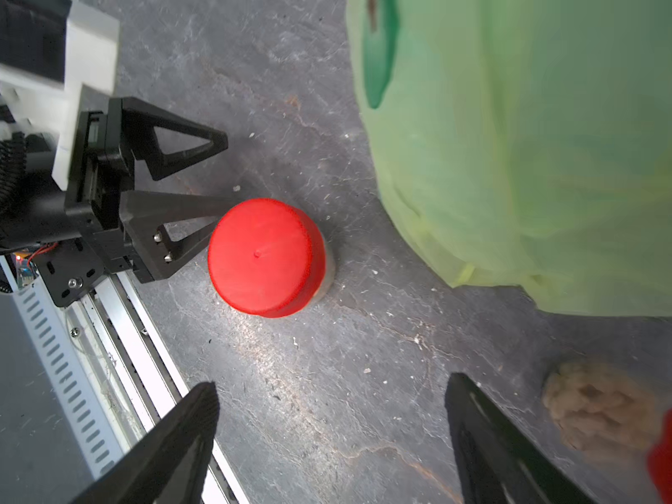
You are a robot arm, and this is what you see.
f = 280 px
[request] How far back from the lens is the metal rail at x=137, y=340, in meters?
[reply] 0.298 meters
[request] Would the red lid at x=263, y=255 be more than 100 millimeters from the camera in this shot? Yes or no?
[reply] yes
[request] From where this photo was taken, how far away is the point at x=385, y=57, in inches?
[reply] 3.5 inches
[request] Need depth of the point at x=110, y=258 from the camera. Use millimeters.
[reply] 192 millimeters
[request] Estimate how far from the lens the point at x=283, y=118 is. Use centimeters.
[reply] 31.4 centimeters
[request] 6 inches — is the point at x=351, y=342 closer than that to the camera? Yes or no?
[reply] no
